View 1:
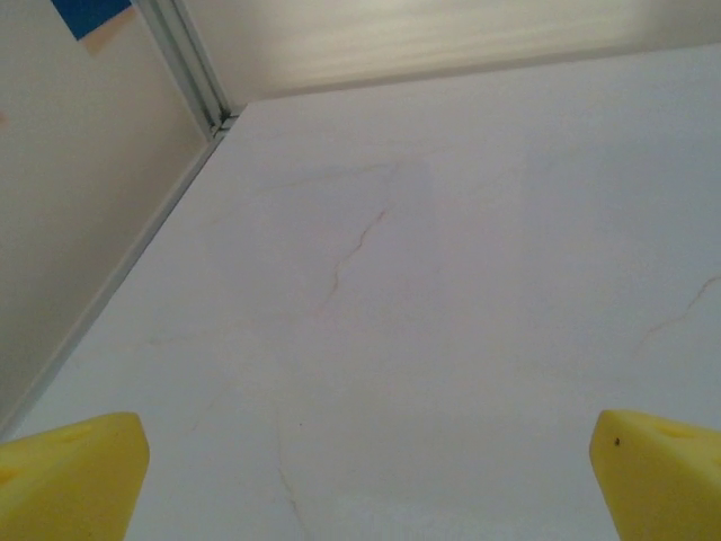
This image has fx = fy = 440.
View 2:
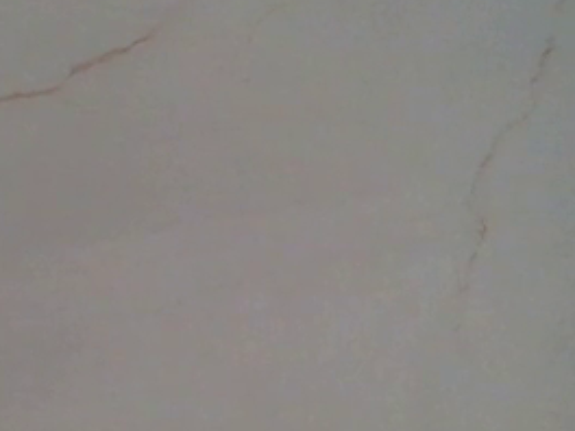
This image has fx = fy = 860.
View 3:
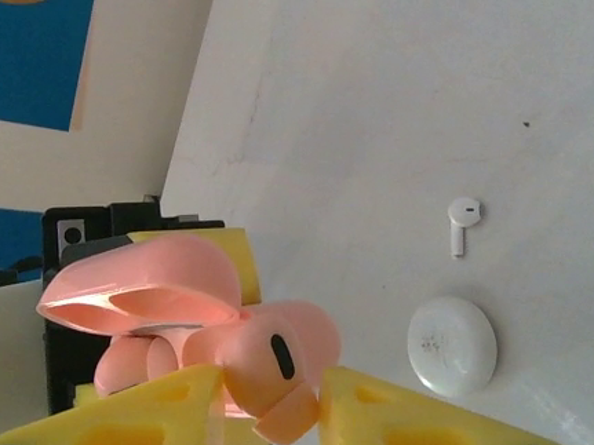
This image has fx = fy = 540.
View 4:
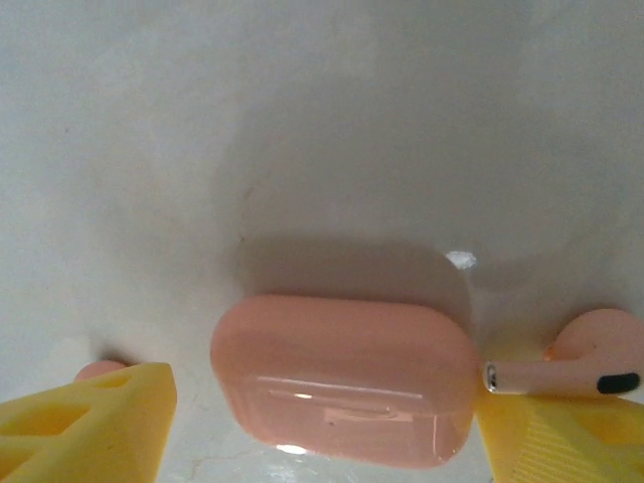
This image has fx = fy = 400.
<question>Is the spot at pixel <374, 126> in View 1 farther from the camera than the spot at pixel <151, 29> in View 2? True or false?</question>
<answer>true</answer>
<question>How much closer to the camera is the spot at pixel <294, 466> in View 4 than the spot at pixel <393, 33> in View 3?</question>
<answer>21.1cm</answer>
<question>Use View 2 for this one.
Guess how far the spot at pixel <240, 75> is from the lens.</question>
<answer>24.4cm</answer>
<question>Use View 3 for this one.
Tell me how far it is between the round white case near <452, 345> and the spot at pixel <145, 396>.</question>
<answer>21.9cm</answer>
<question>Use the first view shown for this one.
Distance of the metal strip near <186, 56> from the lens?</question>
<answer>52.2cm</answer>
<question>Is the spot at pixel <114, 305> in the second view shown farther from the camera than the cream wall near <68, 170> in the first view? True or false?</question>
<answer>false</answer>
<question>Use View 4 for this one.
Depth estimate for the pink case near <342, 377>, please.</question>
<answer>8.2cm</answer>
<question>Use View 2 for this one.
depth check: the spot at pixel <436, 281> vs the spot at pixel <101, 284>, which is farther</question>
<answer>the spot at pixel <436, 281></answer>
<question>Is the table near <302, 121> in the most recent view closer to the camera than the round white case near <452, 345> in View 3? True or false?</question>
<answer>true</answer>
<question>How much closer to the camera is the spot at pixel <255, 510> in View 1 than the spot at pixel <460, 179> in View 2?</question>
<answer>5.0cm</answer>
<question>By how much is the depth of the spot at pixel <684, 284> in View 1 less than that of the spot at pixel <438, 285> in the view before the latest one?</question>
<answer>6.2cm</answer>
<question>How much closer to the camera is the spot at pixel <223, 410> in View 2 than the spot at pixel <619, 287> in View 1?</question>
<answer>3.6cm</answer>
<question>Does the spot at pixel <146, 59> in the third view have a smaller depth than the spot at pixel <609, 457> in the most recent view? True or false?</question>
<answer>false</answer>
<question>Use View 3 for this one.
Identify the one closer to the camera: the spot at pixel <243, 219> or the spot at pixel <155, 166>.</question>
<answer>the spot at pixel <243, 219></answer>
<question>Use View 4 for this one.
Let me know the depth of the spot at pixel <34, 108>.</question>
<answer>8.5cm</answer>
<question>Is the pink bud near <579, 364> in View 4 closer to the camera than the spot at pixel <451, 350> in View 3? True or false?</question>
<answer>true</answer>
